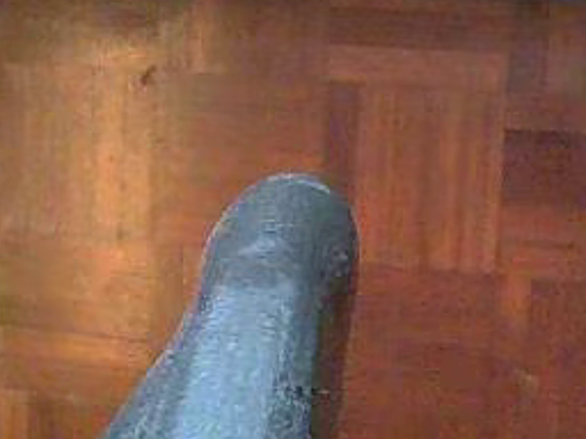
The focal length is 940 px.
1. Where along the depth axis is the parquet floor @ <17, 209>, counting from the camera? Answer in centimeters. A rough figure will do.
I'd estimate 74 centimeters.
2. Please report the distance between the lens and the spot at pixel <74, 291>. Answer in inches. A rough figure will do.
It's about 29 inches away.
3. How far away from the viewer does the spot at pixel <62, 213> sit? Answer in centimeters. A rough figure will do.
73 centimeters, roughly.
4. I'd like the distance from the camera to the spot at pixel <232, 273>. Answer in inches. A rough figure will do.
Looks like 3 inches.
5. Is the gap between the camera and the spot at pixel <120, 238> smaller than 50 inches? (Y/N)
Y
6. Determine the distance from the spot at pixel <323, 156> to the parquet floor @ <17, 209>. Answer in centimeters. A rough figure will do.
Around 25 centimeters, point to point.
